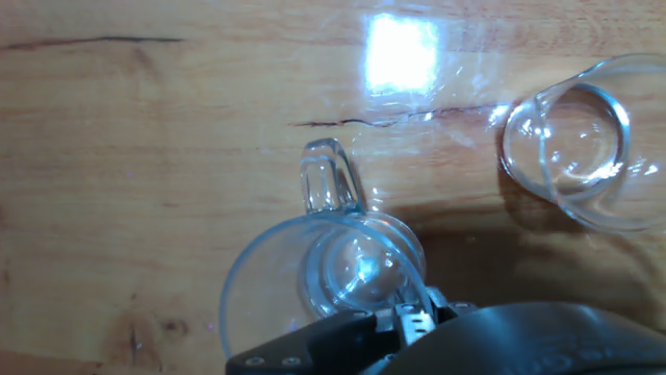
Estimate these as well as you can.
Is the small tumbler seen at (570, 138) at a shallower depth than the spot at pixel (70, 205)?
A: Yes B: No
A
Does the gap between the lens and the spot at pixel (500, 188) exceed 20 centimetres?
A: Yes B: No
A
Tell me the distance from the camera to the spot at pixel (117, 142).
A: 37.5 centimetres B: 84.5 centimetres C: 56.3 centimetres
A
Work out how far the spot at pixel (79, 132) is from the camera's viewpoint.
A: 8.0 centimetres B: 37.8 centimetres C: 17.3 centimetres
B
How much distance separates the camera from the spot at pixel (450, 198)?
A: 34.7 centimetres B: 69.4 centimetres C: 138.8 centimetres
A
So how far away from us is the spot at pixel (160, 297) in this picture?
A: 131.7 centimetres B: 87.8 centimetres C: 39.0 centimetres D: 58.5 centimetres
C
